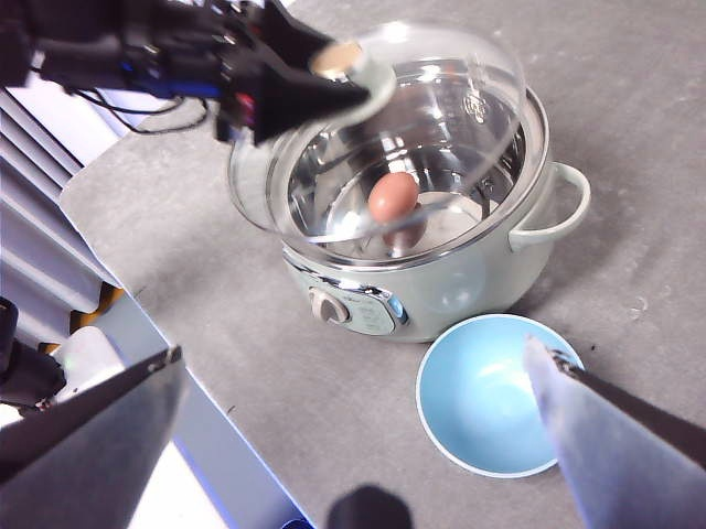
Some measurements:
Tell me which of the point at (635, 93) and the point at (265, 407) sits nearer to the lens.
The point at (265, 407), by the look of it.

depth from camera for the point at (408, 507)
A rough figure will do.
Roughly 38cm from the viewpoint.

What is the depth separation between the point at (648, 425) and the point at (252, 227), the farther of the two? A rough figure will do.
It's 51cm deeper.

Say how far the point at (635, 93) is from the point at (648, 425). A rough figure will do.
approx 56cm

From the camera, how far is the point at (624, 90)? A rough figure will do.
Estimated at 56cm.

